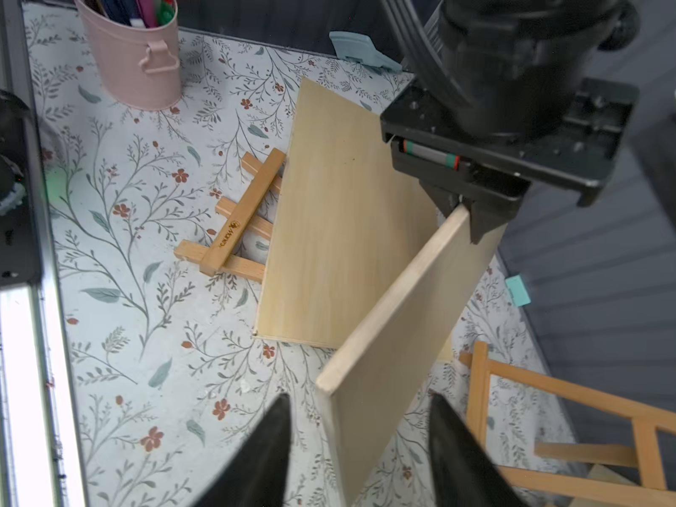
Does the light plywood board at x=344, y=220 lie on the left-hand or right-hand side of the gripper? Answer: I'm going with left.
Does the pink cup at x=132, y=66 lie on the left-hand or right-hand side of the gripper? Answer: I'm going with left.
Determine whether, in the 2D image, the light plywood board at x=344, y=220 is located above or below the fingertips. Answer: In the 2D image, the light plywood board at x=344, y=220 is above the fingertips.
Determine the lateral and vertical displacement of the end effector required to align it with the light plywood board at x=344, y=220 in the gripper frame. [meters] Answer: It's 0.03 m to the left and 0.07 m down.
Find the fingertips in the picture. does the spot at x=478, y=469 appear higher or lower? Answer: In the picture, the spot at x=478, y=469 appears lower than the fingertips.
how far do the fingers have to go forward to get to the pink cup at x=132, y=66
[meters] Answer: Still 0.32 m.
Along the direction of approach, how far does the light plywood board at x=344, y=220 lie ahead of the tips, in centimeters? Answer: 35 cm along the approach axis.
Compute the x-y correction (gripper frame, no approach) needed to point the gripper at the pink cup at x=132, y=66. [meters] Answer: The in-plane displacement from the gripper axis to the pink cup at x=132, y=66 amounts to 0.27 m to the left and 0.12 m up.
